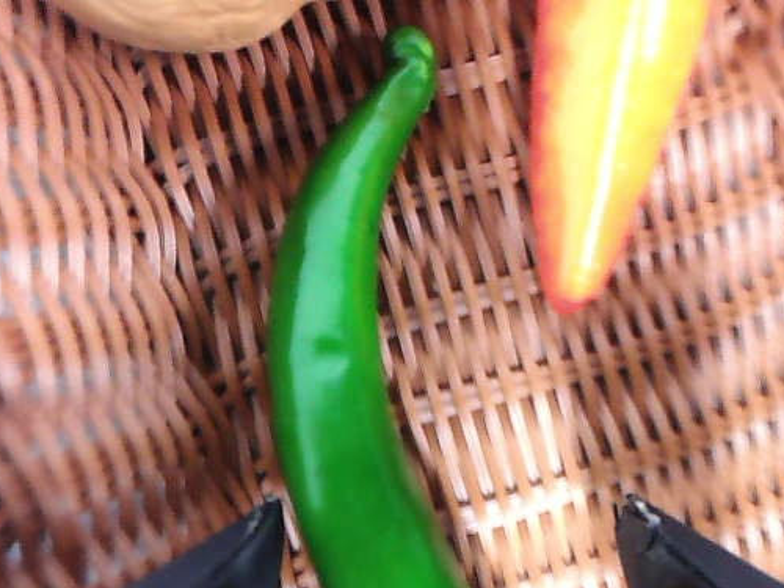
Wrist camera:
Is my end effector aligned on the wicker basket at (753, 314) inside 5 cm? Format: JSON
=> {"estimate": false}
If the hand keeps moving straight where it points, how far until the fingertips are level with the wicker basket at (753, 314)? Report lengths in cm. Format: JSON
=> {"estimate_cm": 4.7}
